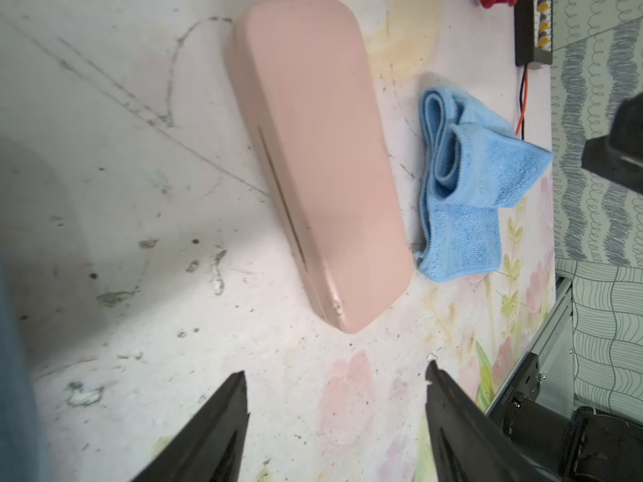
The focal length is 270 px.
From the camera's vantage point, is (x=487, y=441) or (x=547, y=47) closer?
(x=487, y=441)

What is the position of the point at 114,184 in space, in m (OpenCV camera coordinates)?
(-0.085, -0.022, 0.116)

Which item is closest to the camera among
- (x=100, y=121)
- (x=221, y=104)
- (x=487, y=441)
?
(x=487, y=441)

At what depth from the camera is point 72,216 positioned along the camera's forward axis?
111mm

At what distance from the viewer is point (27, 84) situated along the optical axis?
0.331 ft

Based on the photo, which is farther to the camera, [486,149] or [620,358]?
[620,358]

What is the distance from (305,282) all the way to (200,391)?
0.074 meters

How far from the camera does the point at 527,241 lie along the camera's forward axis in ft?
1.198

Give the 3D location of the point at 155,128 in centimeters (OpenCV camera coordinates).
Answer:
(-7.2, -4.6, 12.2)

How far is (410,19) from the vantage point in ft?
0.661

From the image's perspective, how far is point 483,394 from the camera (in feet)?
1.062

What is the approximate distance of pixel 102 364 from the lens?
0.395 ft

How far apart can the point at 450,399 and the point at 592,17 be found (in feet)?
1.927

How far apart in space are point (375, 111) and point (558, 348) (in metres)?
0.569

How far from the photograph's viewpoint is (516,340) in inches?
14.55

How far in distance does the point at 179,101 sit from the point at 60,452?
0.472 ft

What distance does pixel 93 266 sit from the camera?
116mm

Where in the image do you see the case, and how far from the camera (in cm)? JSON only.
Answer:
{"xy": [317, 166], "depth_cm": 13.6}
